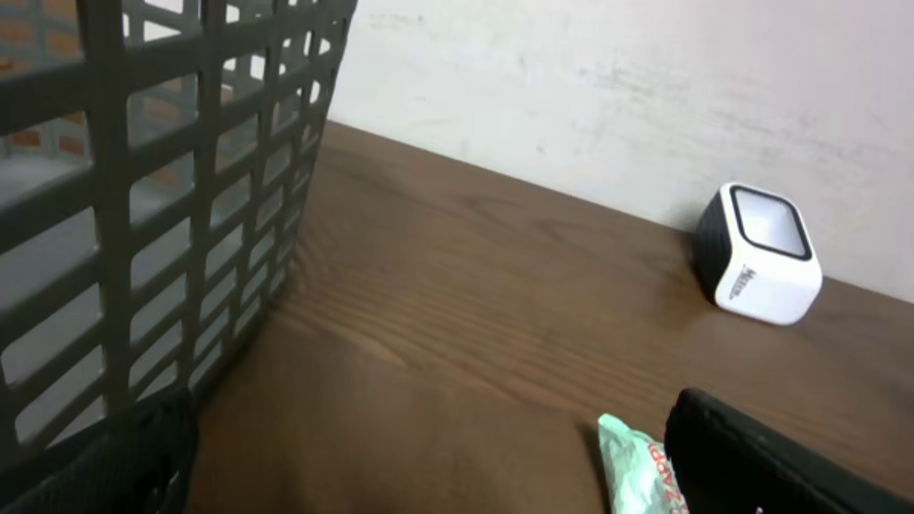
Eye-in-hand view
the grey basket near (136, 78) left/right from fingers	left: 6.0 centimeters
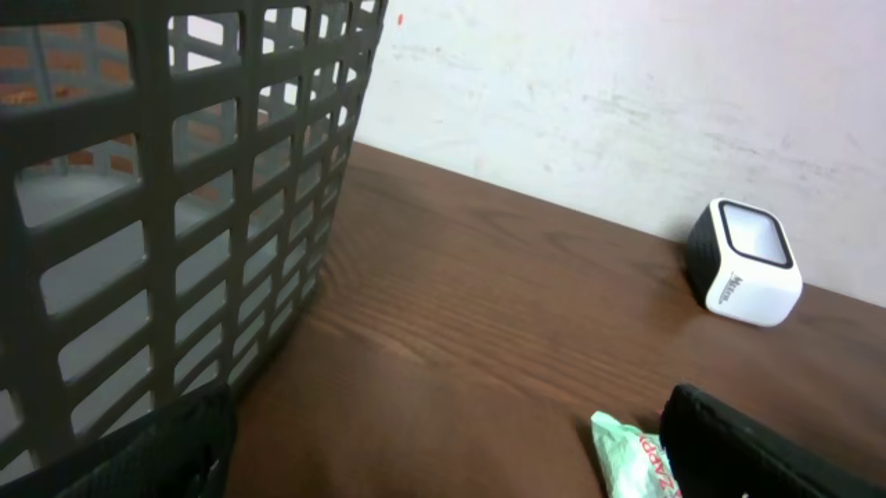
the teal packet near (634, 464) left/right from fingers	right: 11.1 centimeters
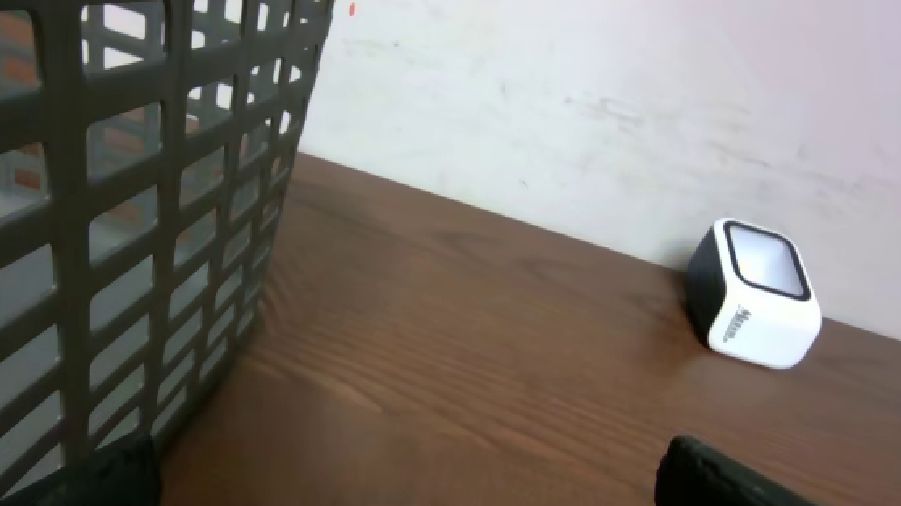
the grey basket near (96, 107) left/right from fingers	left: 6.4 centimeters
